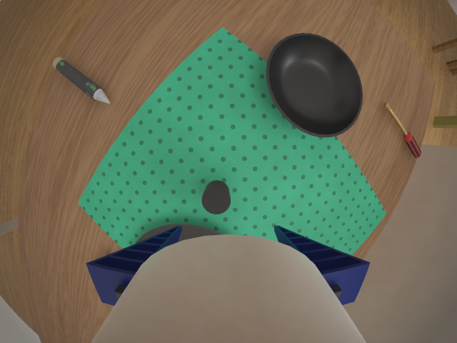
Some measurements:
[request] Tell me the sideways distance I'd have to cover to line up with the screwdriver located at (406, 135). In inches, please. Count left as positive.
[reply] -10.7
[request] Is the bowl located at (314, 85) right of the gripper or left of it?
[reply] right
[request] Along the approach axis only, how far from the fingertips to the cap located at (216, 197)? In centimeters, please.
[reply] 3.7
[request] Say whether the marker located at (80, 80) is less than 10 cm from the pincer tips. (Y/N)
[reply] N
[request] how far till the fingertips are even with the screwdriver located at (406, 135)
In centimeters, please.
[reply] 6.8
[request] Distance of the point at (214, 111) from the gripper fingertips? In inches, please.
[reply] 4.8
